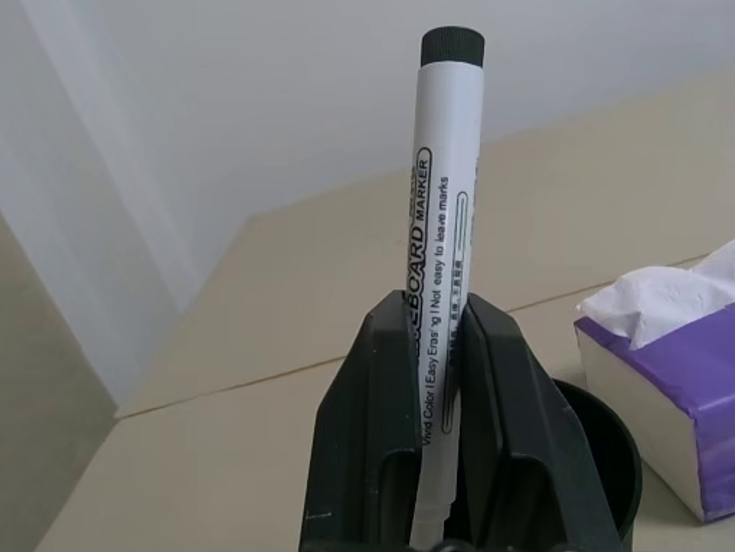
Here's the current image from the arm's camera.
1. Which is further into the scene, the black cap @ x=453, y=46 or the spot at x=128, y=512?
The spot at x=128, y=512
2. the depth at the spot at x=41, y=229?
945 millimeters
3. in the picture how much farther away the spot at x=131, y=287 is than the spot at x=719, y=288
764 millimeters
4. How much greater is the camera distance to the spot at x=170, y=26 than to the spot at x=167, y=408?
397 millimeters
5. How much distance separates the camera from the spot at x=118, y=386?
1049 millimeters
